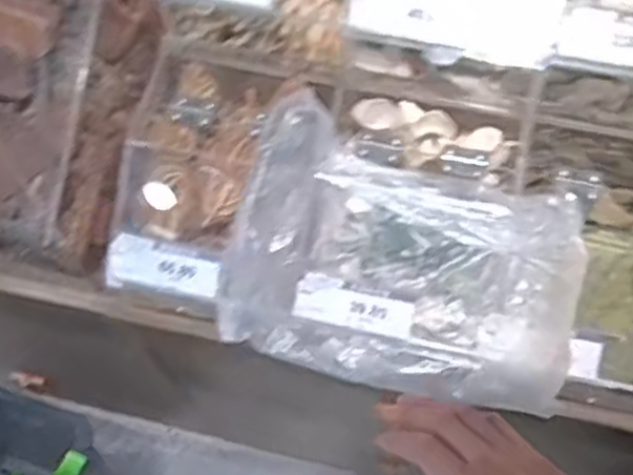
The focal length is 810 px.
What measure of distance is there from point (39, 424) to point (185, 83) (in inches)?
31.09

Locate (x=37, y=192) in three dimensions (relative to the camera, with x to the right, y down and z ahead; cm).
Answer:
(-25.5, -4.1, 74.6)

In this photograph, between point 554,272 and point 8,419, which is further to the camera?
point 8,419

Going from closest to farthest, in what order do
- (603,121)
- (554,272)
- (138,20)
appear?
(554,272)
(603,121)
(138,20)

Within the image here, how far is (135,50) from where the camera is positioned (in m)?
0.857

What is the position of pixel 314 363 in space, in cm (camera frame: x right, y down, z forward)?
(-0.2, 10.6, 68.3)

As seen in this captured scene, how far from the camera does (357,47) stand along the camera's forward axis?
0.709 m

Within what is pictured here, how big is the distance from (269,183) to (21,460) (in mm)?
877

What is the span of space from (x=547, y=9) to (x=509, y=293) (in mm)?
238

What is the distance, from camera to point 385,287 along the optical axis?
0.673 meters

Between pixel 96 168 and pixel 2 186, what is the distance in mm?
87

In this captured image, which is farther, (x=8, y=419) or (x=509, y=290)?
(x=8, y=419)

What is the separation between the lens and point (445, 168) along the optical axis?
0.675 m

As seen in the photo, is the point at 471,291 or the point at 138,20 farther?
the point at 138,20

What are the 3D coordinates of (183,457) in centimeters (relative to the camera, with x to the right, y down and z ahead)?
(-22.0, 36.3, 134.1)

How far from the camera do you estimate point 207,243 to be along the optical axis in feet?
2.477

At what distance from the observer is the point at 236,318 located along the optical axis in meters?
0.663

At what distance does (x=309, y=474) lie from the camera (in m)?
1.323

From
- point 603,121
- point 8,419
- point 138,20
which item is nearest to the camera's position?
point 603,121

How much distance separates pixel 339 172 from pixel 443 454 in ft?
0.899

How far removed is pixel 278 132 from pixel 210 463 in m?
0.820

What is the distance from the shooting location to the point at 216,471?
1335 mm

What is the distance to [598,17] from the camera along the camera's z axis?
0.635 meters
